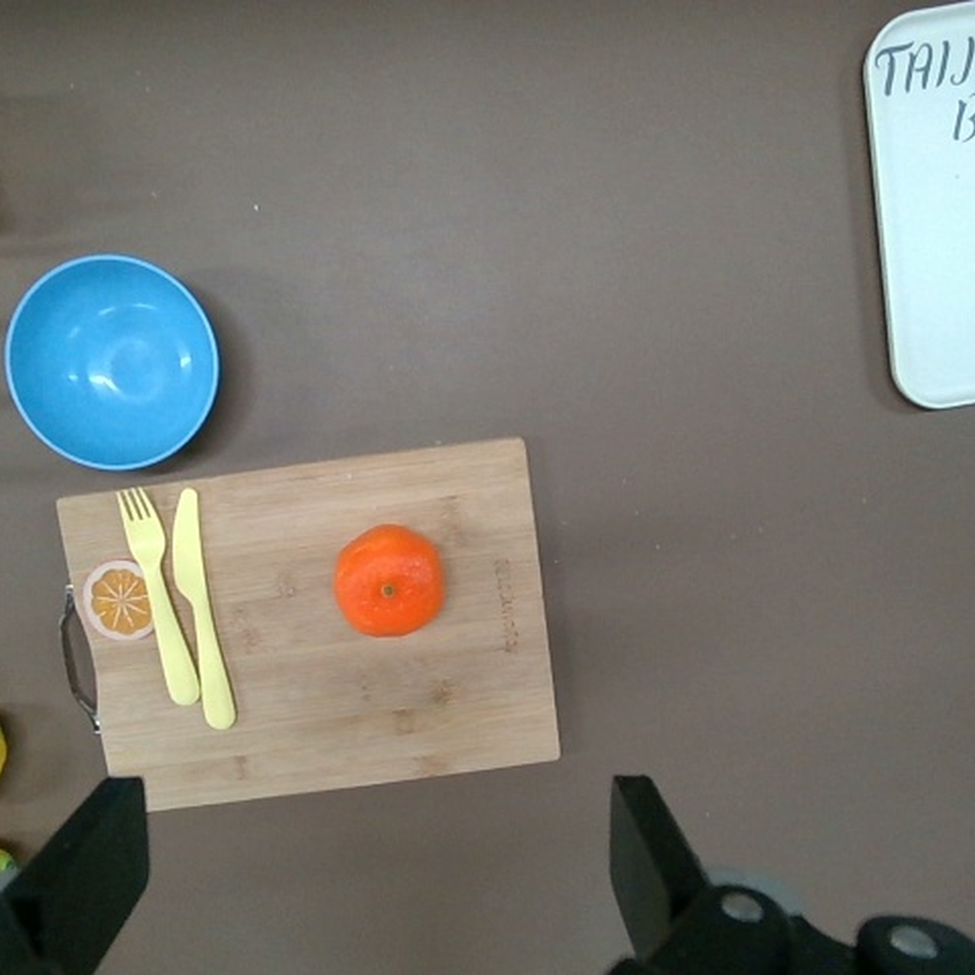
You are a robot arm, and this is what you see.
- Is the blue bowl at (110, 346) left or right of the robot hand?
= left
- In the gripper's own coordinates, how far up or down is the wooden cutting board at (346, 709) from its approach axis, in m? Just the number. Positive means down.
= 0.126
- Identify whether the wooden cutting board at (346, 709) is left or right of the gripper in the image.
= left
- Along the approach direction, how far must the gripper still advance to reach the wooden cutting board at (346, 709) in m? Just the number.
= 0.390
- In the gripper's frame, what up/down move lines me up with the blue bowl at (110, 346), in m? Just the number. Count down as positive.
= -0.131
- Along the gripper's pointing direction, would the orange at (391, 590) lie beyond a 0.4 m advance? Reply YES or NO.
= NO
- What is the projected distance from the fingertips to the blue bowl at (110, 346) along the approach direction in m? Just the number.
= 0.377
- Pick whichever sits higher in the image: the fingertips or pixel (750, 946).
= the fingertips
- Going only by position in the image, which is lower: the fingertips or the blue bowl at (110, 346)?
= the fingertips
